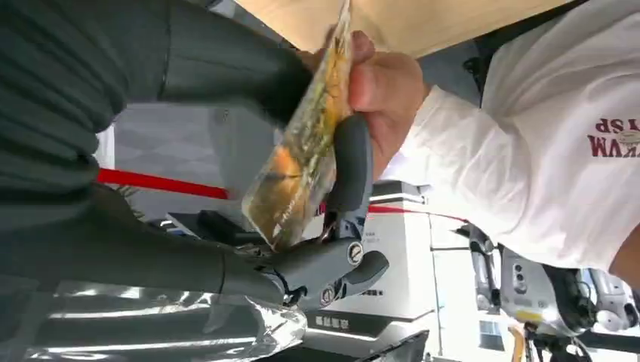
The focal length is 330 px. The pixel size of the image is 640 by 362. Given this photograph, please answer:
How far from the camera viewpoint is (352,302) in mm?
6343

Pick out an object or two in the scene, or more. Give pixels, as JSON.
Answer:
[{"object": "yellow-brown patterned card", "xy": [302, 151]}]
